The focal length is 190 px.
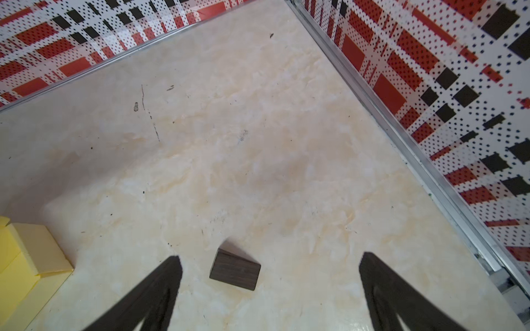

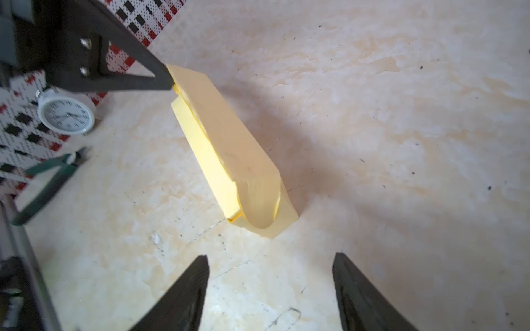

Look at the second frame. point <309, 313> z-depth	6.9 in
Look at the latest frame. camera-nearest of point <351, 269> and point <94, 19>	point <351, 269>
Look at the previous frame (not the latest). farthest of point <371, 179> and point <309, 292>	point <371, 179>
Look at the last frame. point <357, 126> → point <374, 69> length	3.6 in
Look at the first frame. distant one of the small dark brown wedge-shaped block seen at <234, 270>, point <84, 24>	point <84, 24>
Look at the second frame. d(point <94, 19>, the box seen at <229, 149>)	5.4 in
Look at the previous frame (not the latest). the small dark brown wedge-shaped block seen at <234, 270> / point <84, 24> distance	22.6 in
